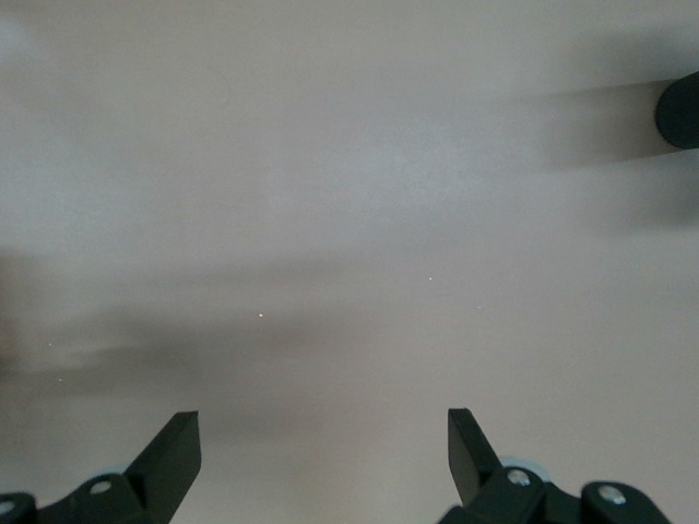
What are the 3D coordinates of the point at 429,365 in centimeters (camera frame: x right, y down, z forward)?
(11.2, 14.7, 61.0)

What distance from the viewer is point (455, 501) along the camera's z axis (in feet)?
2.085

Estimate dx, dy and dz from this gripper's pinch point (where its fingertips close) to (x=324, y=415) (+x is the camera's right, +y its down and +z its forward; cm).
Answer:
(-2.9, 16.3, 45.6)

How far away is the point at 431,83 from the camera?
565mm

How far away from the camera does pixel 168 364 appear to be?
612mm

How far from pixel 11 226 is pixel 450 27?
0.664 metres

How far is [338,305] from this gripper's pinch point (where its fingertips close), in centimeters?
43.7

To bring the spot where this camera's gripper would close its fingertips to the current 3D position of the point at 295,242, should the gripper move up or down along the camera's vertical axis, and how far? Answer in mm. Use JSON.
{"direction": "up", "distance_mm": 89}

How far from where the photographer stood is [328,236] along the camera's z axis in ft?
1.933

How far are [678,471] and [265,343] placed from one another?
64.2 cm

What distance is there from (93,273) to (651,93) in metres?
0.810

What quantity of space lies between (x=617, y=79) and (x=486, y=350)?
41.1 centimetres

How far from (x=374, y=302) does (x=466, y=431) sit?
1.544 ft

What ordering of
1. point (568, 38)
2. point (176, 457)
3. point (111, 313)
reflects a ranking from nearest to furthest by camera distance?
point (176, 457) → point (568, 38) → point (111, 313)

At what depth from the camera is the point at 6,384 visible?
0.617 metres

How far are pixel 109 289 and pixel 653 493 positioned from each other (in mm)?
858

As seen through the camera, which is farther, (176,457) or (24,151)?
(24,151)

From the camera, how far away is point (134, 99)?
22.39 inches

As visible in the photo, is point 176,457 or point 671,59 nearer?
point 176,457

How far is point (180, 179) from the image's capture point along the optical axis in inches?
22.87

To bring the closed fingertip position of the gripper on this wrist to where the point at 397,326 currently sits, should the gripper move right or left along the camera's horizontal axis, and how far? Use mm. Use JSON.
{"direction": "right", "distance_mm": 75}

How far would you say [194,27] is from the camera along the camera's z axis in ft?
1.830

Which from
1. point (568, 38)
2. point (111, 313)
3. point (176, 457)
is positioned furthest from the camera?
point (111, 313)

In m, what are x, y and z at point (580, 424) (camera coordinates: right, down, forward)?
(0.337, 0.237, 0.619)

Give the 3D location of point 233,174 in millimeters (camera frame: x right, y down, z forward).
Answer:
(-164, -123, 580)

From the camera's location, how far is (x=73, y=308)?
603 mm

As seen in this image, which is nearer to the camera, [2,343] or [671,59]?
[671,59]
